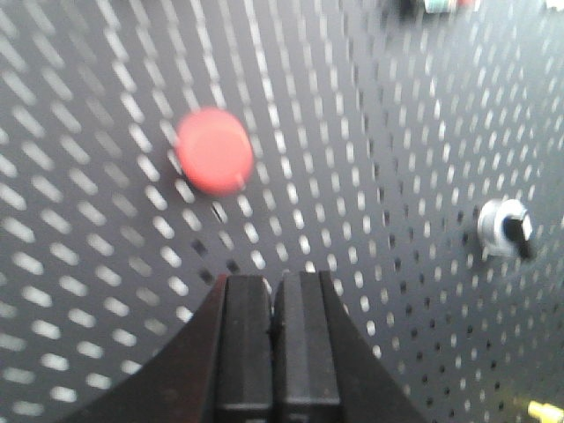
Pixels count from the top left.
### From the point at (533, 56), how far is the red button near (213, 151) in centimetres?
approx. 31.2 centimetres

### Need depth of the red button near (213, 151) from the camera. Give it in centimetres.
approx. 20.8 centimetres

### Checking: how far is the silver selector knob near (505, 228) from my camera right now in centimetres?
approx. 32.1 centimetres

